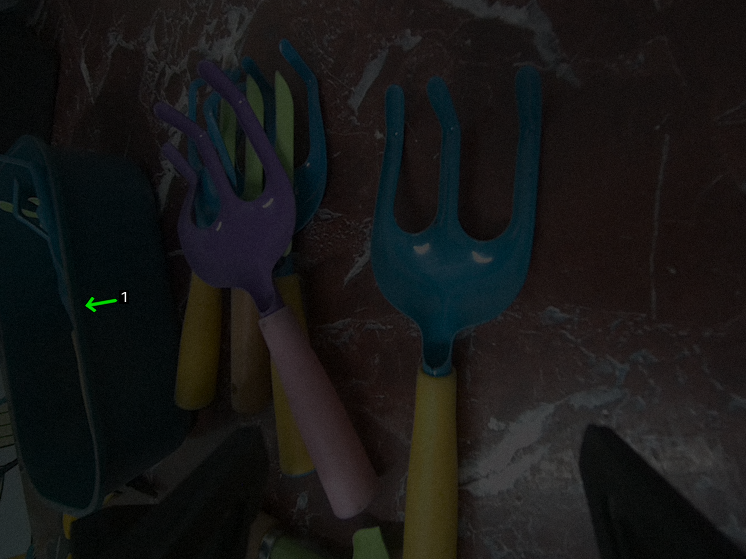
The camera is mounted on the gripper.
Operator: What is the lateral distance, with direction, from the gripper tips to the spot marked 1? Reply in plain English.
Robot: Should be 0.213 m left.
